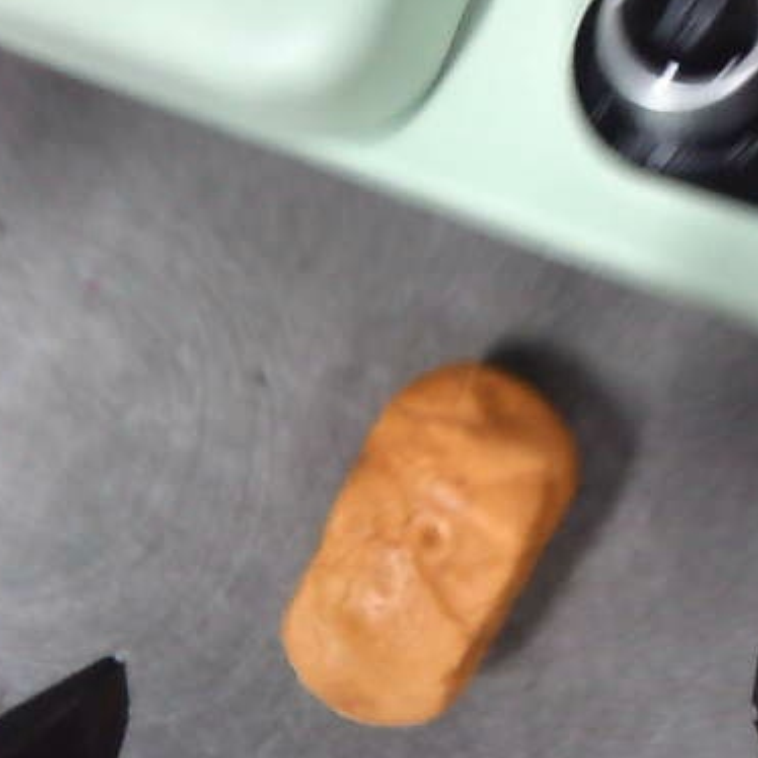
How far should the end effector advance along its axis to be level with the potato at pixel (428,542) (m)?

0.082 m

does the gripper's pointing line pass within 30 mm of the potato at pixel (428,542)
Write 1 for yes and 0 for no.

1

